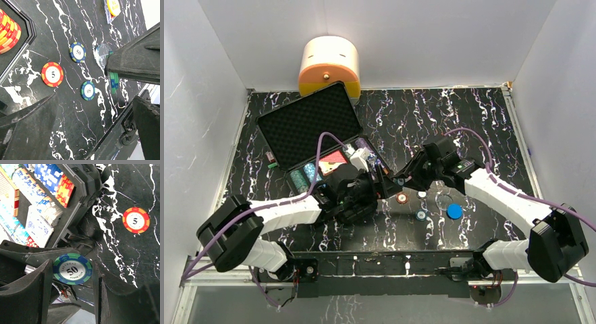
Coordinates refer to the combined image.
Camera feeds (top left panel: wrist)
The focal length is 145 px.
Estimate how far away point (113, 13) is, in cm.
35.4
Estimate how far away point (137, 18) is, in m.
0.502
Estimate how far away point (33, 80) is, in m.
0.211
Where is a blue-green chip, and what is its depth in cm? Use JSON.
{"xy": [88, 90], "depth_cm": 29.5}
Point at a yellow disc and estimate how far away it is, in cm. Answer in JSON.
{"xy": [113, 6], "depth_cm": 35.5}
